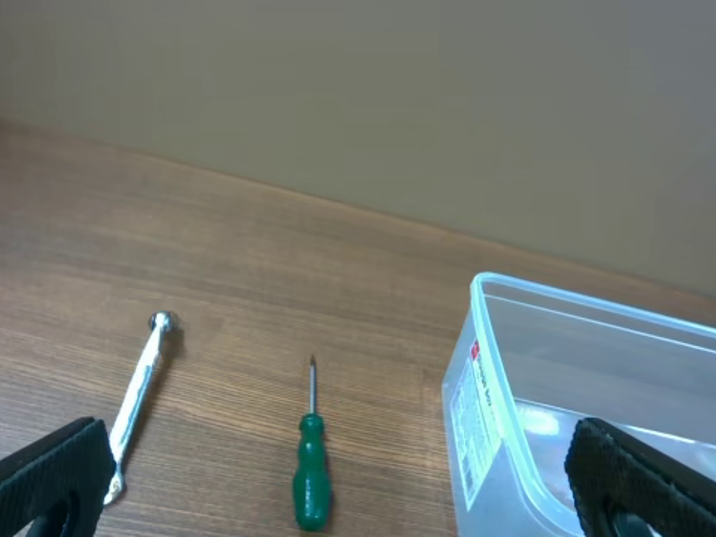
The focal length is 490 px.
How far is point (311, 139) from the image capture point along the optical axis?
0.578m

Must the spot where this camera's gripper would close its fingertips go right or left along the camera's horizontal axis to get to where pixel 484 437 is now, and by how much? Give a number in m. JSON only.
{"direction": "right", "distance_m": 0.068}

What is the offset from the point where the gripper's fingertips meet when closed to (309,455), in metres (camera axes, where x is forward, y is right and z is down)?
(0.180, -0.024, 0.073)

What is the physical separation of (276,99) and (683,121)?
459 millimetres

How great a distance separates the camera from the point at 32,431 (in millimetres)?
257

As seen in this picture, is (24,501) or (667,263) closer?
(24,501)

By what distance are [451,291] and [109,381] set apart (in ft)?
1.064

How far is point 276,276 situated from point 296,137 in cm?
21.4

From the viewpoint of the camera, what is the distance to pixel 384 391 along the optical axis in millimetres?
352

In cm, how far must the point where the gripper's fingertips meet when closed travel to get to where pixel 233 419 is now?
22.3

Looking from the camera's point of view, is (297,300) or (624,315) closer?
(624,315)

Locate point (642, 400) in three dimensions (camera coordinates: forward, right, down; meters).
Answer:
(0.370, 0.215, 0.100)

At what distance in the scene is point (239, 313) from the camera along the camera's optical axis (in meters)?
0.384

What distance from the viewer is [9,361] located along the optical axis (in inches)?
11.44

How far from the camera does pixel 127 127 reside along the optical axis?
1.898 ft

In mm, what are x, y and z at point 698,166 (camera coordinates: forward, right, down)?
(569, 397, -119)

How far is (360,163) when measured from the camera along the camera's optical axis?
590mm

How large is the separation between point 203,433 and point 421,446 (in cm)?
13.9

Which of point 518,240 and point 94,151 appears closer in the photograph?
point 94,151

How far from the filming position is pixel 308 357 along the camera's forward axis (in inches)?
14.26

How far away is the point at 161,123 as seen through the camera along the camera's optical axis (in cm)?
57.4

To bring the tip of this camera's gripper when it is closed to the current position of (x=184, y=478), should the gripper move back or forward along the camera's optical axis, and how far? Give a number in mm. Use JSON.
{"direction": "forward", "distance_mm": 162}

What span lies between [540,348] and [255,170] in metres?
0.401

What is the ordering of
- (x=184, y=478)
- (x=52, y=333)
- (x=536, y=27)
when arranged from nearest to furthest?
(x=184, y=478) < (x=52, y=333) < (x=536, y=27)

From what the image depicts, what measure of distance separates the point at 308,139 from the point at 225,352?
31.9 cm

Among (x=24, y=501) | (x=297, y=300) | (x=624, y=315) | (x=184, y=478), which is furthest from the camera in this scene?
(x=297, y=300)

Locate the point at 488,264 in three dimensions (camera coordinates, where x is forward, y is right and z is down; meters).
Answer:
(0.570, 0.152, -0.004)
